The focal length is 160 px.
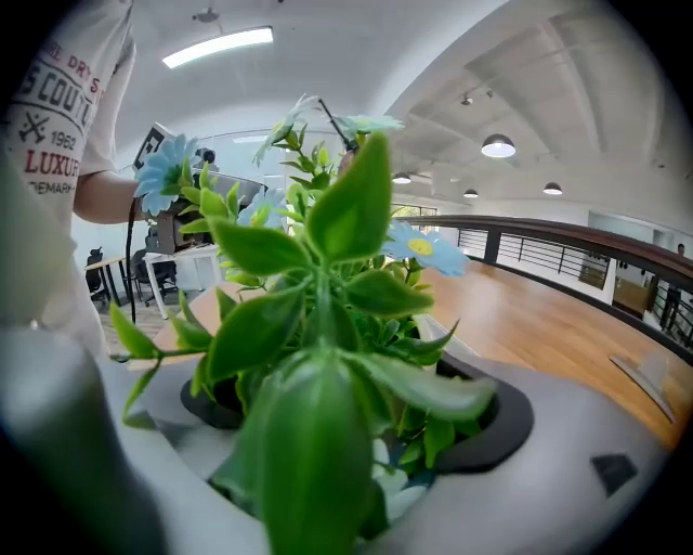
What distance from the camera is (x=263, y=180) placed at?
1.994 meters

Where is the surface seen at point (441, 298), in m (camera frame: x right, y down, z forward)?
(0.195, 0.051, 0.316)

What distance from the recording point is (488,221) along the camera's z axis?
625 millimetres

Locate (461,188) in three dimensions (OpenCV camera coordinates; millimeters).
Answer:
(3902, -2962, 4598)

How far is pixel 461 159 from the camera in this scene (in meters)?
3.943

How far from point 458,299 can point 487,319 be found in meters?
0.082

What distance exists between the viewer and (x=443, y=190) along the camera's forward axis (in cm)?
462.5

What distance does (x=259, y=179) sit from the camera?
1.998 meters

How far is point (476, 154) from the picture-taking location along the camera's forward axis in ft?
11.202

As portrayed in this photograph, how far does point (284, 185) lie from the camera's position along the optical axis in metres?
2.067

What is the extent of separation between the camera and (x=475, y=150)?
3232 mm

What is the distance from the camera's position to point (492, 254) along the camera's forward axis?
2.151 ft

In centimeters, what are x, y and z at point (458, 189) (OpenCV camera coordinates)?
(376.8, -290.7, 461.9)
